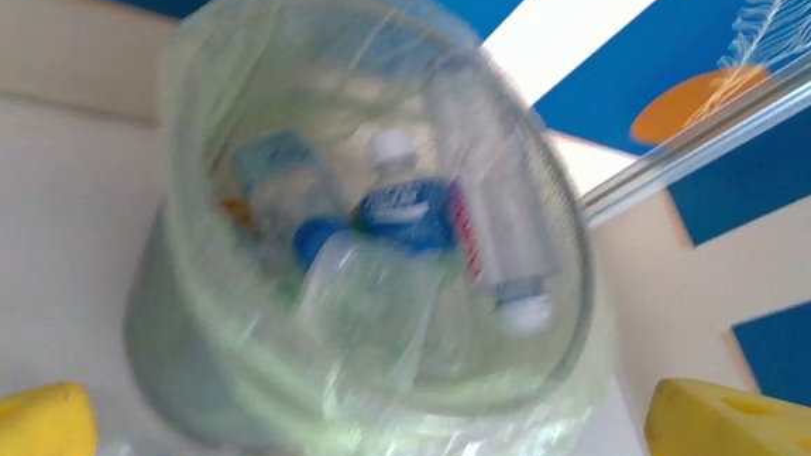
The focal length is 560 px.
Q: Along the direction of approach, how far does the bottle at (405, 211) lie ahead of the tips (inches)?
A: 9 in
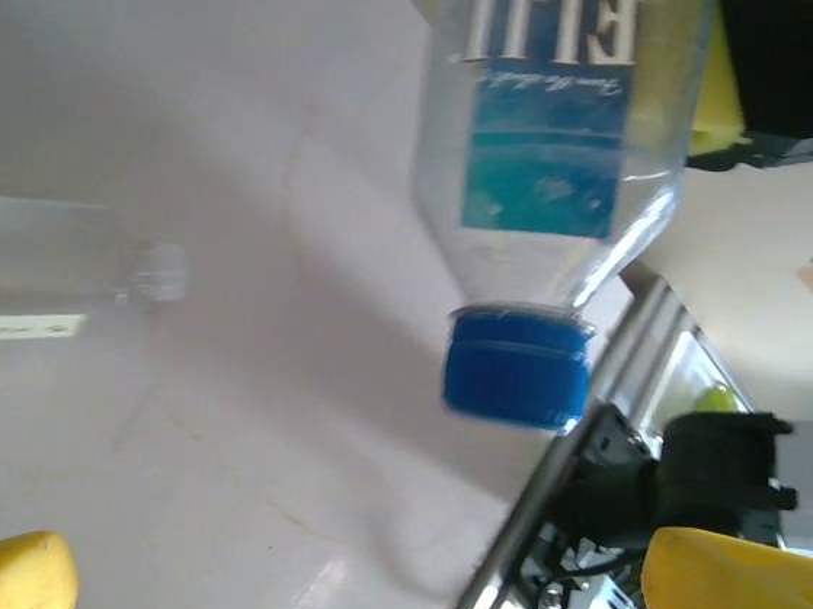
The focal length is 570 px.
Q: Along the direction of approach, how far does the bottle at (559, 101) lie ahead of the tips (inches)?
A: 2 in
